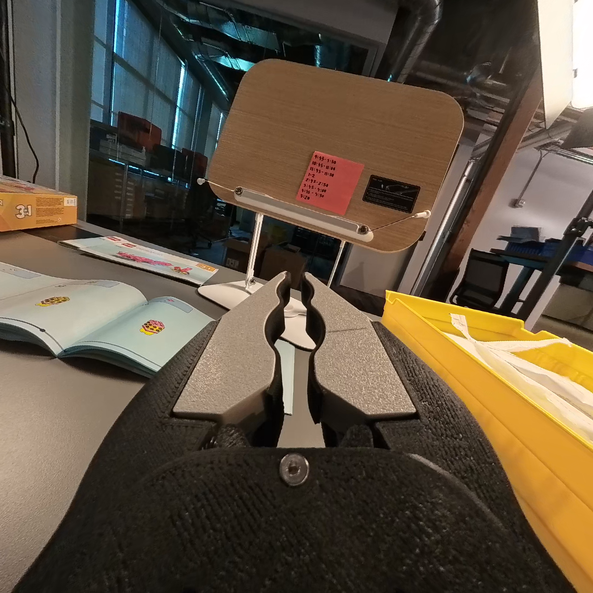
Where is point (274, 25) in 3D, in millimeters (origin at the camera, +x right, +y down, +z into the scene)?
(-246, -2981, 2733)

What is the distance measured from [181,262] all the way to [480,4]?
362.9cm

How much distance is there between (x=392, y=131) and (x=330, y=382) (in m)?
0.40

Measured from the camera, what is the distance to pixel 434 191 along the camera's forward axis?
340 millimetres

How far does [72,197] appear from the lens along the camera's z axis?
51.7cm

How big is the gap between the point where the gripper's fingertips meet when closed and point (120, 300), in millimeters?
236

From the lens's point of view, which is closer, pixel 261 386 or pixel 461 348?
pixel 261 386

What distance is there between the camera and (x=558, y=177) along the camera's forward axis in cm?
395.8

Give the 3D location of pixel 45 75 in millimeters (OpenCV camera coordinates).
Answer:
(-2343, -2058, 2320)

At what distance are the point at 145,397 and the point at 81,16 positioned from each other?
421.3cm

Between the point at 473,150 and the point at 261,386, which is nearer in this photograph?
the point at 261,386

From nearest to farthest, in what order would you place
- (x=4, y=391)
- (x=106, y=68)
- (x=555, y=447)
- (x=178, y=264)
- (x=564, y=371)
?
1. (x=555, y=447)
2. (x=4, y=391)
3. (x=564, y=371)
4. (x=178, y=264)
5. (x=106, y=68)

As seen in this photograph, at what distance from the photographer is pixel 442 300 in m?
2.60

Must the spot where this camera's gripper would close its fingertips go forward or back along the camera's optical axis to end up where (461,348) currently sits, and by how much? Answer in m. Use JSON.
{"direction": "forward", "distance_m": 0.038}

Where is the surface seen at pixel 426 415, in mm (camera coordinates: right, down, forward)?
(33, 30, 64)

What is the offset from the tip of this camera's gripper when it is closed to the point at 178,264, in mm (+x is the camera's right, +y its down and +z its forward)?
(-227, -48, 327)

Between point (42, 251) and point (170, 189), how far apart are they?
4.48 m

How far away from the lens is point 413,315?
26.1 centimetres

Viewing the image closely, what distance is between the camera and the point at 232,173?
39.0 centimetres

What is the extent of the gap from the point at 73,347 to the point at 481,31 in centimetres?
391.4

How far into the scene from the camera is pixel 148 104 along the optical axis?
3980 millimetres

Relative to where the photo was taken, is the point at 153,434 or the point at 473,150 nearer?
the point at 153,434

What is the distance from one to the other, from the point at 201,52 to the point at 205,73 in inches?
33.92

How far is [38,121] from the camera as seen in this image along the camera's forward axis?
2.43 metres

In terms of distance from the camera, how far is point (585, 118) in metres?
0.51

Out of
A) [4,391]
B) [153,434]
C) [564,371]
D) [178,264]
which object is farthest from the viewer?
[178,264]

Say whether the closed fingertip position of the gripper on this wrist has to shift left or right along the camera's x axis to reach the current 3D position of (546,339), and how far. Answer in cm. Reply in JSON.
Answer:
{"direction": "right", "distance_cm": 31.9}
